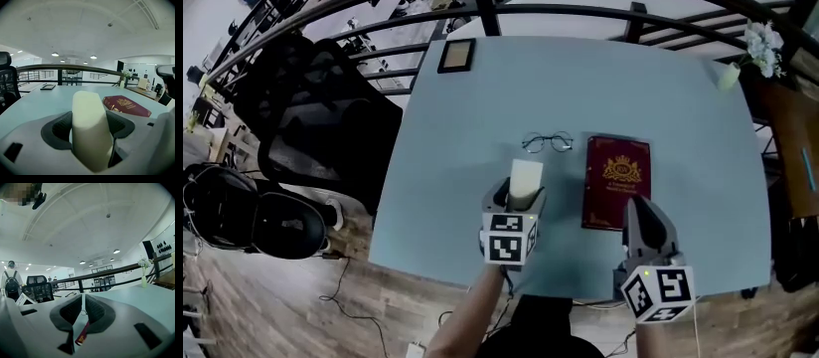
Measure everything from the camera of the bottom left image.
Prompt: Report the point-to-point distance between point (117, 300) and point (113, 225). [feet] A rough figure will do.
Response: 12

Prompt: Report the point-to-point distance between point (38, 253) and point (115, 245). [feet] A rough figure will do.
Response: 19

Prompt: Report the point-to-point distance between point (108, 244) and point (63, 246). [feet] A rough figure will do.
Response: 12

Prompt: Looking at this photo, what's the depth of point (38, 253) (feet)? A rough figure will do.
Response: 7

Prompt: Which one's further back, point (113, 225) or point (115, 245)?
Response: point (115, 245)

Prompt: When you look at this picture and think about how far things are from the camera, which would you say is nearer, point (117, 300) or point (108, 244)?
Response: point (117, 300)

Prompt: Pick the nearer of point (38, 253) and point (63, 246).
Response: point (38, 253)

